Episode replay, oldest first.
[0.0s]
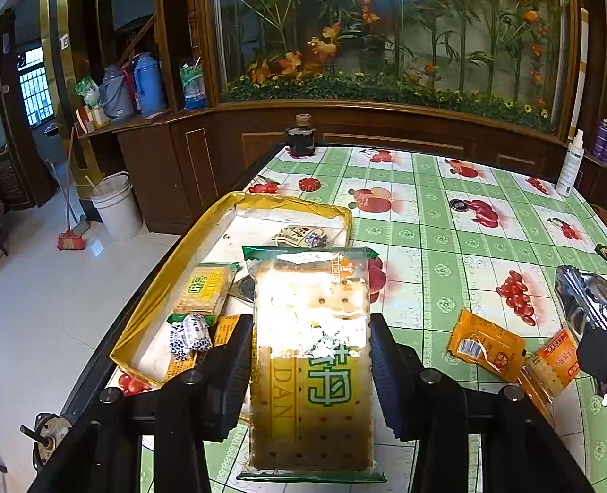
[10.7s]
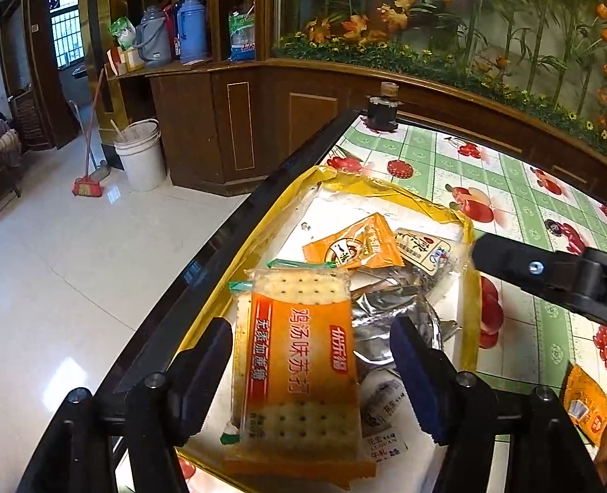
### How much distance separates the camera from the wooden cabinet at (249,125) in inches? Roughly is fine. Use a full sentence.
From the lens, the wooden cabinet at (249,125) is about 54 inches away.

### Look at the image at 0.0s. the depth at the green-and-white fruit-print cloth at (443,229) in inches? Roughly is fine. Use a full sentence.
The green-and-white fruit-print cloth at (443,229) lies at roughly 16 inches from the camera.

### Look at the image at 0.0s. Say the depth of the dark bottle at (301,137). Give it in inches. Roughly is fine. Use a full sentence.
The dark bottle at (301,137) appears at a camera distance of 25 inches.

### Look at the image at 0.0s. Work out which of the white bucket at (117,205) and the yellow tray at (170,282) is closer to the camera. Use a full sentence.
For the white bucket at (117,205) versus the yellow tray at (170,282), closer to the camera is the yellow tray.

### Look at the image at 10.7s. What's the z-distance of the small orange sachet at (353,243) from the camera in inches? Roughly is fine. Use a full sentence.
Relative to the camera, the small orange sachet at (353,243) sits at a depth of 10 inches.

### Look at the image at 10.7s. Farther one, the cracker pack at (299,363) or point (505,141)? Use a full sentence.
Given the cracker pack at (299,363) and point (505,141), the farther one from the lens is point (505,141).

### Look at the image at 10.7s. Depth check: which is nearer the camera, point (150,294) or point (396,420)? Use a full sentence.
Comparing point (150,294) with point (396,420), the nearer to the camera is point (396,420).

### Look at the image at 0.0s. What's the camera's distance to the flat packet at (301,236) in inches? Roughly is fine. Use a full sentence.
The flat packet at (301,236) is at a depth of 13 inches.

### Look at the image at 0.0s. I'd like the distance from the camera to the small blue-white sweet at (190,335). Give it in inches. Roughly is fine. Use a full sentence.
The camera is separated from the small blue-white sweet at (190,335) by 10 inches.

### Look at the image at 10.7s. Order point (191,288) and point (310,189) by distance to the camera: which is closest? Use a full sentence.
Of point (191,288) and point (310,189), the camera is closer to point (191,288).

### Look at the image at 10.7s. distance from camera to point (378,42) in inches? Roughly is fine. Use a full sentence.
The distance between the lens and point (378,42) is 38 inches.

